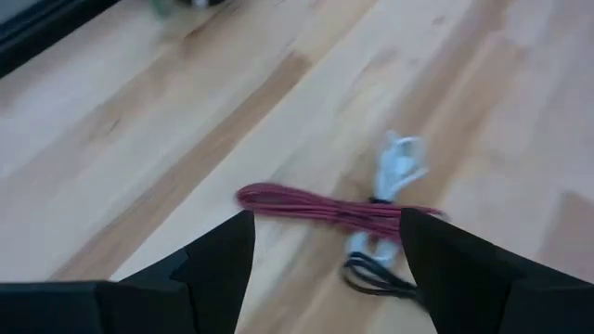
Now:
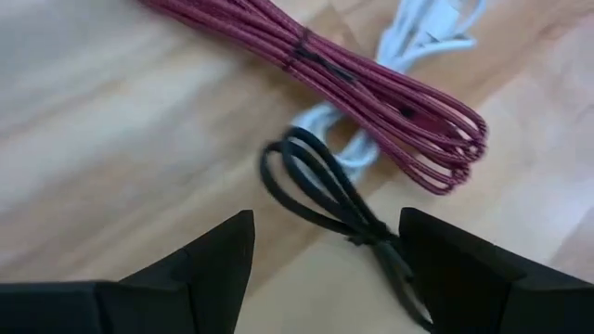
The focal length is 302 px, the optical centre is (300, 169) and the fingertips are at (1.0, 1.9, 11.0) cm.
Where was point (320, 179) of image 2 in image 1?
[372, 271]
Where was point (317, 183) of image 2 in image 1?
[372, 274]
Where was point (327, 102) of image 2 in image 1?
[360, 231]
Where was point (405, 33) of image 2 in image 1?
[387, 177]
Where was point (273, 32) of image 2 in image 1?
[324, 211]
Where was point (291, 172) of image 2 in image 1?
[356, 274]
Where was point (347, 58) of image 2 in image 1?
[362, 207]
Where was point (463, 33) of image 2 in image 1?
[417, 164]
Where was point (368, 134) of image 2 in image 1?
[387, 240]
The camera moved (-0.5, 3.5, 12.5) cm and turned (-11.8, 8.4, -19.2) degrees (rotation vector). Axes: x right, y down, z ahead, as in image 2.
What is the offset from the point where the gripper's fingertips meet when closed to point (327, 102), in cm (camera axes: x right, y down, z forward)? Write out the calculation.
Same point in image 1: (360, 231)
Lens distortion: small
Without the rotation = (360, 231) rotated by (11.8, -8.4, 19.2) degrees = (302, 177)
Shift in y = 177 - 102 = 75 px
Pixels from centre = 177 - 169 = 8 px
Depth = (focal length * move down - pixels from centre * move ahead) / shift = (302 * 3.5 - 8 * 12.5) / 75 = (1057 - 100) / 75 = 957 / 75 = 12.8 cm
Right of the camera = (x - centre x) * depth / focal length = (327 - 300) * 12.8 / 302 = 1.1 cm
Down from the camera = (y - centre y) * depth / focal length = (102 - 169) * 12.8 / 302 = -2.8 cm
From the fingertips = (right, down, depth) - fingertips = (1.1, -2.8, 12.8) - (1.0, 1.9, 11.0) = (0.1, -4.7, 1.8) cm
Is that point where the fingertips would close? no
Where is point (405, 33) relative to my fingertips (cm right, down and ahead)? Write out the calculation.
Same point in image 1: (387, 177)
Lens distortion: small
Without the rotation = (387, 177) rotated by (11.8, -8.4, 19.2) degrees = (345, 136)
Shift in y = 136 - 33 = 103 px
Pixels from centre = 136 - 169 = -33 px
Depth = (focal length * move down - pixels from centre * move ahead) / shift = (302 * 3.5 - (-33) * 12.5) / 103 = (1057 - (-412.5)) / 103 = 1469.5 / 103 = 14.3 cm
Right of the camera = (x - centre x) * depth / focal length = (405 - 300) * 14.3 / 302 = 5.0 cm
Down from the camera = (y - centre y) * depth / focal length = (33 - 169) * 14.3 / 302 = -6.4 cm
From the fingertips = (right, down, depth) - fingertips = (5.0, -6.4, 14.3) - (1.0, 1.9, 11.0) = (4.0, -8.3, 3.3) cm
Is that point where the fingertips would close? no
